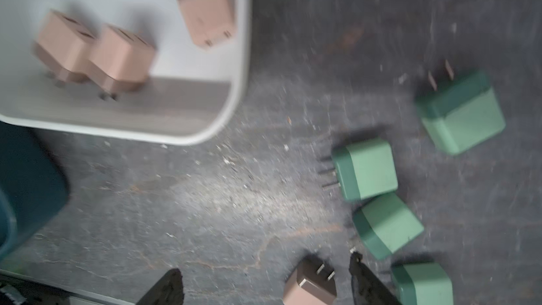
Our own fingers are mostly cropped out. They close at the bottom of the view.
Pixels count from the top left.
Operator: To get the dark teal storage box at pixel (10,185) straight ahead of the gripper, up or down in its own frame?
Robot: down
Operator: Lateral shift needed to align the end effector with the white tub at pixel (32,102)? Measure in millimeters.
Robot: left 220
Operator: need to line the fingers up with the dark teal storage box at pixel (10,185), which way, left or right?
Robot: left
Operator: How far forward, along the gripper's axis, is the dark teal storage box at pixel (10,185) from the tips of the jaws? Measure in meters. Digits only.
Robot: 0.125
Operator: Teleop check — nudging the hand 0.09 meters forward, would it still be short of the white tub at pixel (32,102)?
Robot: Yes
